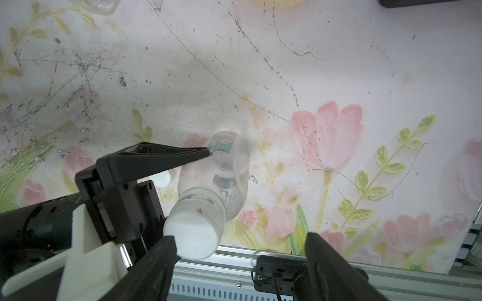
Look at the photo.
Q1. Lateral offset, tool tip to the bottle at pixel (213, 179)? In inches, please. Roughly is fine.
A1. Something like 1 in to the left.

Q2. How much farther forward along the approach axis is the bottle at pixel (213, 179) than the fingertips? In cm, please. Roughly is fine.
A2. 6 cm in the pointing direction.

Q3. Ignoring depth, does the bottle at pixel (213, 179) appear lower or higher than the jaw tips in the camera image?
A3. In the camera image, the bottle at pixel (213, 179) appears higher than the jaw tips.

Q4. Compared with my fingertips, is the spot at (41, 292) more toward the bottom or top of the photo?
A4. The spot at (41, 292) is nearer the bottom of the photo than the fingertips.

